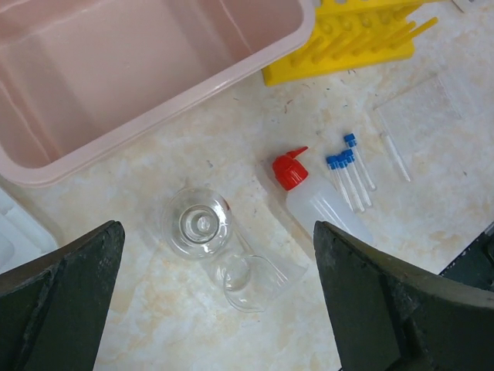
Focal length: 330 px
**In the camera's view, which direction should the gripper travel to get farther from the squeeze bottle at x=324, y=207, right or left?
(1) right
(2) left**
2

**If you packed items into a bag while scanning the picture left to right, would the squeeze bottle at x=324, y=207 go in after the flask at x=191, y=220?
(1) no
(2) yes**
2

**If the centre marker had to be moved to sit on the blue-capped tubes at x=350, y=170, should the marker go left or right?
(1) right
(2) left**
1

